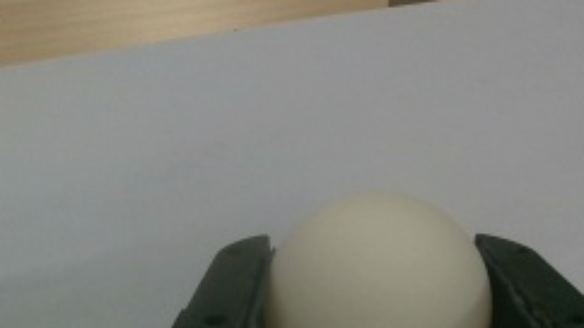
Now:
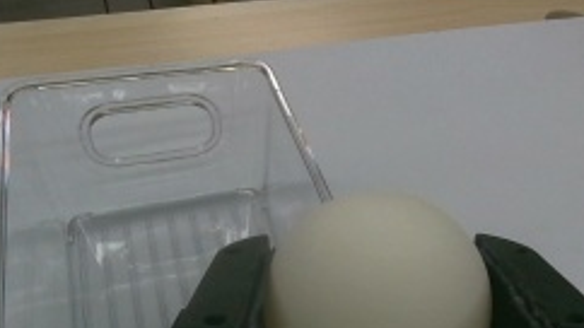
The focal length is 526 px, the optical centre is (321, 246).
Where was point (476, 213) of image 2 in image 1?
hidden
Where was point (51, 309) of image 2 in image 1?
out of view
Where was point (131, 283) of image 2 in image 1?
out of view
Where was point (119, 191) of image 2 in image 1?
out of view
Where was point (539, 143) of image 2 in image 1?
[345, 183]
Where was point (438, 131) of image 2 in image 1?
[211, 176]
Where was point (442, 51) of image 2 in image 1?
[237, 57]
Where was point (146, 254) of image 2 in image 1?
out of view
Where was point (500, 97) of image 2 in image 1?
[304, 119]
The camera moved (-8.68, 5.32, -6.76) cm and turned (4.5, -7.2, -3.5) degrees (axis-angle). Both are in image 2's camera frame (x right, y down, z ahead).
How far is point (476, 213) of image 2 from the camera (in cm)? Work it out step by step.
Match in image 1: hidden, so can't triangulate
Depth by eye ≈ 27.4 cm
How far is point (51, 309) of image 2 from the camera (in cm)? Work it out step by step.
Match in image 1: out of view, so can't triangulate
Depth by eye ≈ 21.9 cm
